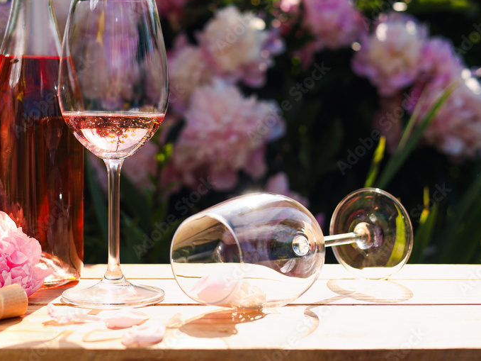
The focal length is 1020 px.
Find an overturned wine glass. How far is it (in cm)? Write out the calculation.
Location: (285, 247)
Opposite edges: (173, 262), (411, 228)
Apparent size = sqrt((411 - 173)**2 + (262 - 228)**2) = 240 px
Physical size ~ 17.0 cm
Depth = focal length * physical size / apparent size = 1020 * 17.0 / 240 = 72.2 cm
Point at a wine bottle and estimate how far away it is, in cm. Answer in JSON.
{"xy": [32, 114], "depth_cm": 81.4}
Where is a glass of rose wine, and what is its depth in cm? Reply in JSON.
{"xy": [113, 108], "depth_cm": 75.4}
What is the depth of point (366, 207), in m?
0.846
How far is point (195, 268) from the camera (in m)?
0.713
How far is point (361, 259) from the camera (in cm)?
84.0
